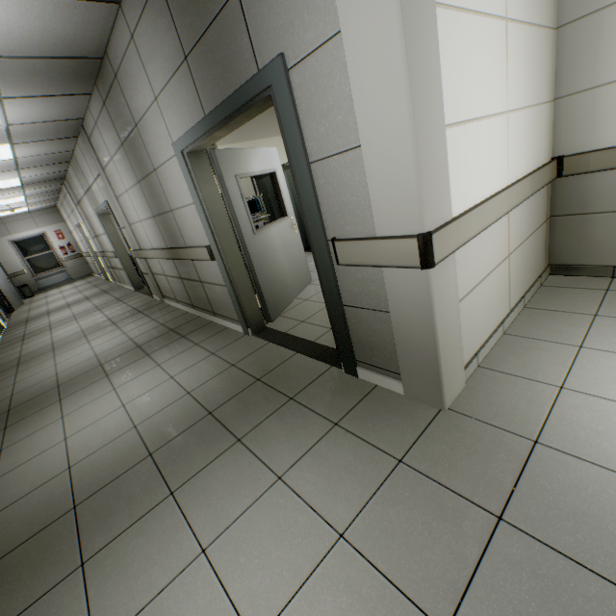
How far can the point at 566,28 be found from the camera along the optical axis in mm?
2432

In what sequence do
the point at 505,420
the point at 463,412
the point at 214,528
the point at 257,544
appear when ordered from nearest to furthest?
the point at 257,544, the point at 214,528, the point at 505,420, the point at 463,412

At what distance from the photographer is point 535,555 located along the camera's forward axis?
1.21 m

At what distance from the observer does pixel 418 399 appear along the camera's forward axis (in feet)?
6.88

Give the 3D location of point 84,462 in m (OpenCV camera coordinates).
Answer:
(-1.76, 1.21, 2.42)

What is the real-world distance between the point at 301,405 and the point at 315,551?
3.35 ft

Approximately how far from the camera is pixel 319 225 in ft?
6.73

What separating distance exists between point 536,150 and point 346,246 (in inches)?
77.7

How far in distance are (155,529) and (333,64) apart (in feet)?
8.68

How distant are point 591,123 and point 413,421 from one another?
2872mm

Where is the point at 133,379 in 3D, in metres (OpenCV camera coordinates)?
(-2.00, 0.82, 3.52)

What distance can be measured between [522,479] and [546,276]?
8.19 ft

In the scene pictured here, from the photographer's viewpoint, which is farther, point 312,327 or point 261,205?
point 261,205

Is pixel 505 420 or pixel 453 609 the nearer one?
pixel 453 609

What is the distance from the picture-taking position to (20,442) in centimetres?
293

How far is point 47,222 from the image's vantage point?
45.1ft

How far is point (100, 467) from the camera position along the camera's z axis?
2.32 metres

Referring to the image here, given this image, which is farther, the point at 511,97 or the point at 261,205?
the point at 261,205

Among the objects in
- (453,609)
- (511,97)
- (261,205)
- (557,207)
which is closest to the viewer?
(453,609)

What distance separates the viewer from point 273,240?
407cm

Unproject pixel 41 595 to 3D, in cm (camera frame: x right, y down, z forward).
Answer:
(-135, 146, 156)

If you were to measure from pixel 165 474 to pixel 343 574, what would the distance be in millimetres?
1363

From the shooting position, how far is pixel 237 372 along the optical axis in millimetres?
3059
